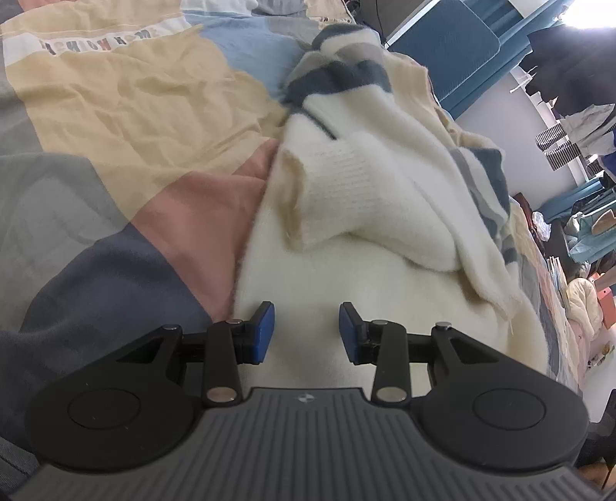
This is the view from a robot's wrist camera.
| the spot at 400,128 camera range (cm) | 28 |
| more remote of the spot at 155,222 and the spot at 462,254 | spot at 462,254 |
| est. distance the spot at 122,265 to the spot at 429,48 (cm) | 140 |
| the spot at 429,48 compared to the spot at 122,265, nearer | spot at 122,265 |
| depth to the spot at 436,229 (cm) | 23 |
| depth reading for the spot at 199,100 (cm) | 20 |
